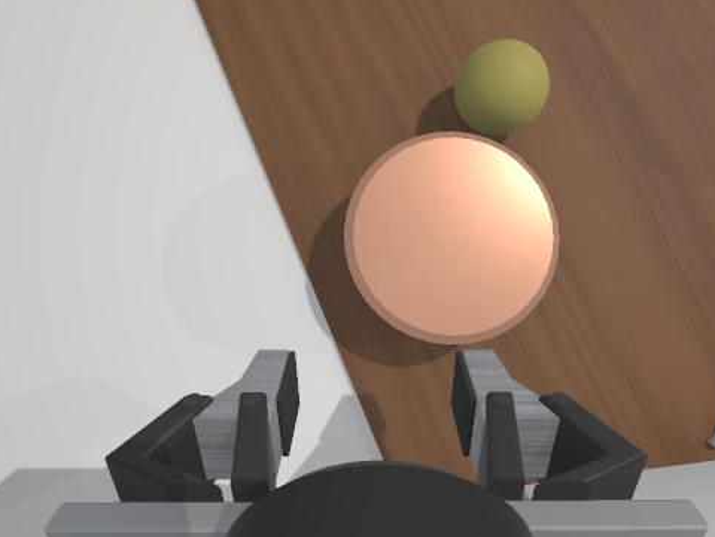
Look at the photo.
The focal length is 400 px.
**Identify the one closer to the camera: the ball located at (501, 87) or pixel (230, 206).**
The ball located at (501, 87).

**Compute the depth of pixel (318, 339) in camera coordinates. Measure in centimeters.**
19.4 centimetres.

**Which is the closer of the two, the can located at (452, 237) or pixel (183, 281)?**
The can located at (452, 237).

**Pixel (136, 227) is how far from the camera? Measure in centimeters.**
20.1 centimetres.

**Report the point-to-point distance between pixel (547, 120) and pixel (136, 227). Measure in centimeters.**
20.7 centimetres.

**Distance of pixel (112, 352) from the lens? Measure in centimeters.**
20.0 centimetres.

**For this image, determine the depth of pixel (699, 51). Measure in centimeters.**
18.3 centimetres.

